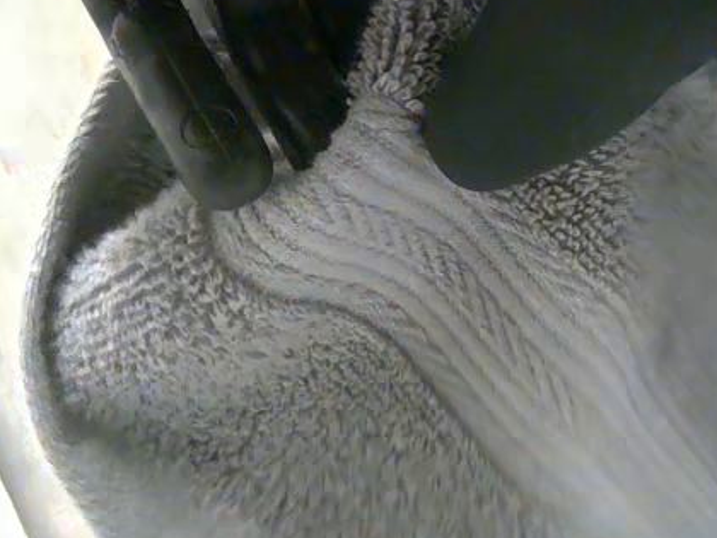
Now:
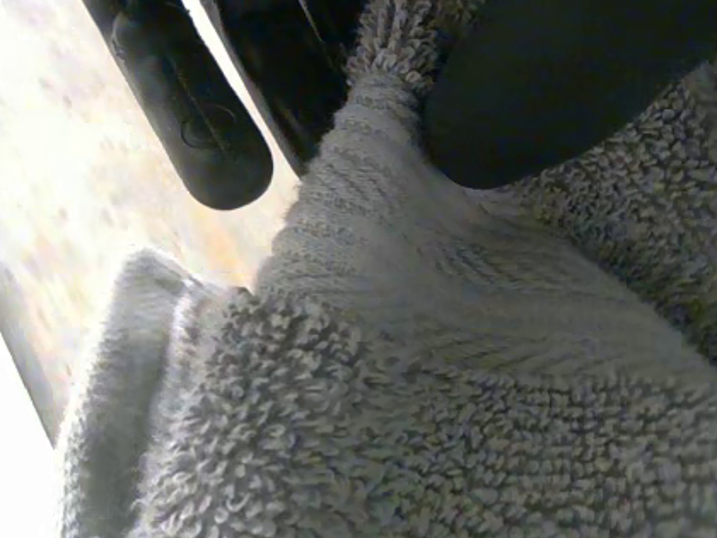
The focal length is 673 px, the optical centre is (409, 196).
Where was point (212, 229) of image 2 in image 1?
[101, 66]
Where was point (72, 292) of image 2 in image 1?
out of view
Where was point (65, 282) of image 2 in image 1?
out of view
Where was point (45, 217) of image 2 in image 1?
out of view
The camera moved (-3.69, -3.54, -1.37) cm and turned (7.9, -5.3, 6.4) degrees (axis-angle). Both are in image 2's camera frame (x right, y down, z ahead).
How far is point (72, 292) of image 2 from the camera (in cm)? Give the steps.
Match in image 1: out of view, so can't triangulate
Estimated depth ~ 62.8 cm
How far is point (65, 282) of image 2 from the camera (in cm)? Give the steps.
Match in image 1: out of view, so can't triangulate
Estimated depth ~ 63.1 cm
